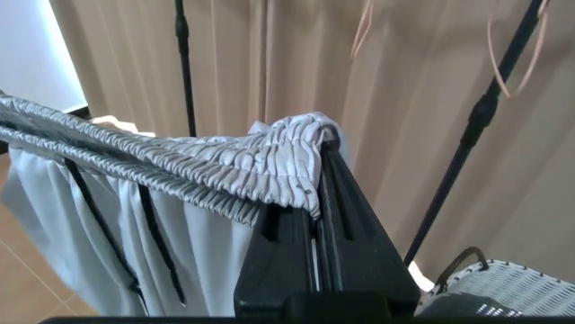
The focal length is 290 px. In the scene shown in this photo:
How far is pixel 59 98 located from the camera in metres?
1.730

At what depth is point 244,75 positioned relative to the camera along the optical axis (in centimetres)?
100.4

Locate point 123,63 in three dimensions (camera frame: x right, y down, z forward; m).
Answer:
(-0.697, -0.428, 1.233)

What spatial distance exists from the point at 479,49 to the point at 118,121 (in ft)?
5.081

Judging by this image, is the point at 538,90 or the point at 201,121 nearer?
the point at 538,90

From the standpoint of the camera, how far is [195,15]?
3.157 feet

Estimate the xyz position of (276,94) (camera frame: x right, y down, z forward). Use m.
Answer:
(-0.037, -0.232, 0.985)

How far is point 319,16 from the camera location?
0.799 meters

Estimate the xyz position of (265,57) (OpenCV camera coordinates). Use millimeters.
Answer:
(-71, -346, 948)

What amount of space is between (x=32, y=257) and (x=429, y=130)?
57.69 inches

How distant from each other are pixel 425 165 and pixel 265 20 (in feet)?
2.160

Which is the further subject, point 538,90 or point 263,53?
point 263,53

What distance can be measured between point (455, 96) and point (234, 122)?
2.454 ft

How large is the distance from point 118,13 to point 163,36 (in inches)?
8.50

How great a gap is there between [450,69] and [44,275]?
146.5cm

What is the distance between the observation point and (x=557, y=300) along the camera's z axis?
67.3 cm

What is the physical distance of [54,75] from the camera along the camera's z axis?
165.3 cm

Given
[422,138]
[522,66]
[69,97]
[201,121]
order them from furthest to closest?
[69,97] → [201,121] → [422,138] → [522,66]

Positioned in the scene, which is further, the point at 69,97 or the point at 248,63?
the point at 69,97

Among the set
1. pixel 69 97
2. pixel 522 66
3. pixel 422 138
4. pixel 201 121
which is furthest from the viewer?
pixel 69 97

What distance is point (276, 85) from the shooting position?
963mm

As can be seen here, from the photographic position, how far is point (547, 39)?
0.624 metres

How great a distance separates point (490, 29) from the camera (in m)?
0.657
